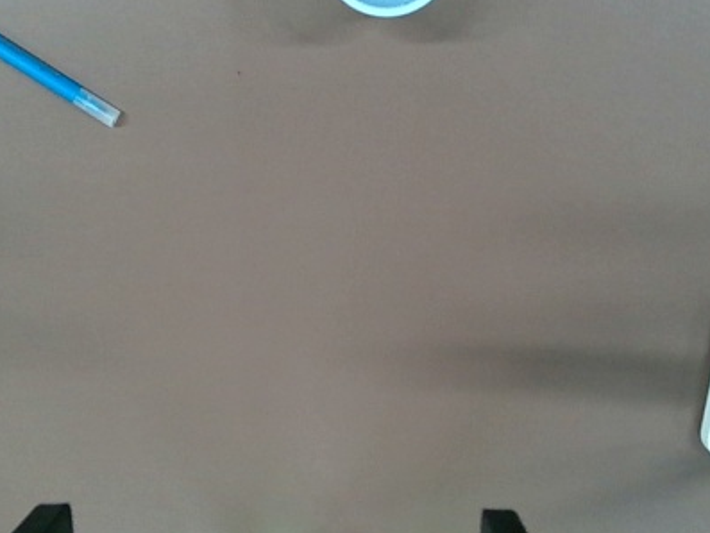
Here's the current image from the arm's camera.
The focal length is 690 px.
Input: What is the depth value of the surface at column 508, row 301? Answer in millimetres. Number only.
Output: 619
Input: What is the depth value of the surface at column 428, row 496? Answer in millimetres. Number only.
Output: 685
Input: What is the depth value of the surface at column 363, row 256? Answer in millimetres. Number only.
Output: 603
